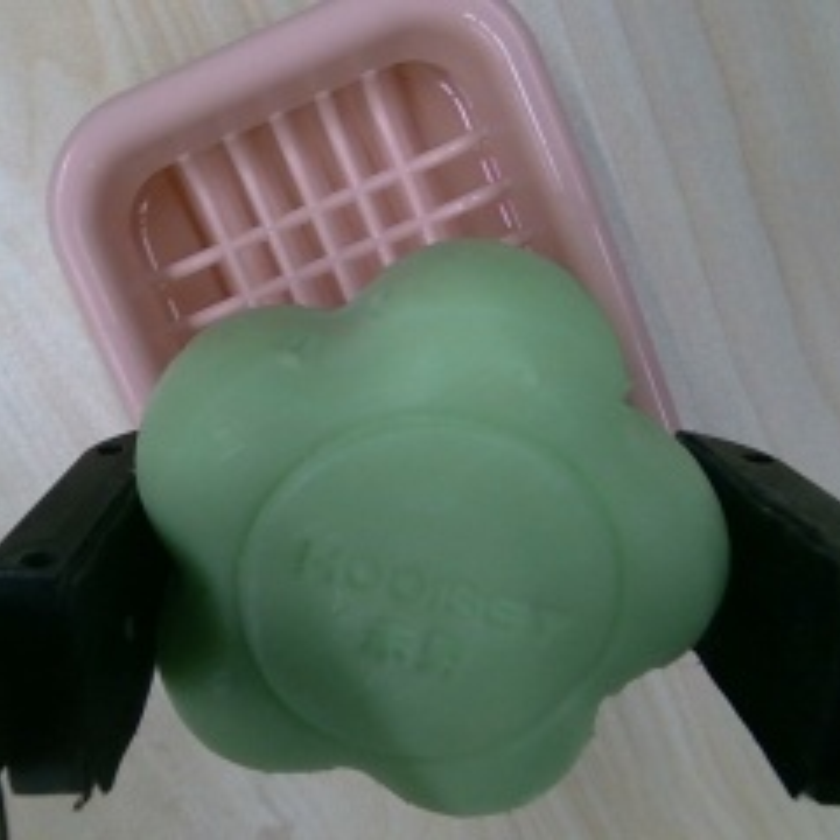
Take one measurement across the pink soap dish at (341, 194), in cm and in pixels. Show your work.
Real size ≈ 8.9 cm
Opposite edges: (54, 211), (600, 215)
Size in pixels = √((600 - 54)² + (215 - 211)²) = 546 px
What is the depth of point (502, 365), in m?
0.069
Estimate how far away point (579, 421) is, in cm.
7.0
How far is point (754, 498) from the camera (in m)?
0.080
